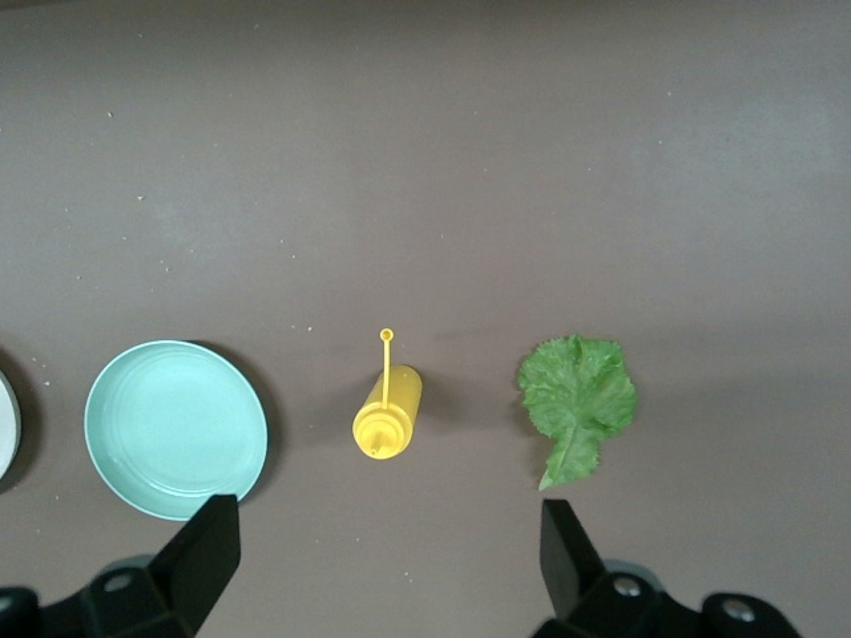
Question: To correct an aim that landed on the yellow conical squeeze bottle at x=382, y=428 when the crinkled green lettuce leaf was the target, which way in the image should it move, right or left?
Answer: Right

Question: If grasping right here misses the crinkled green lettuce leaf, should the retry be further to the left or right in the camera view?
Answer: Right

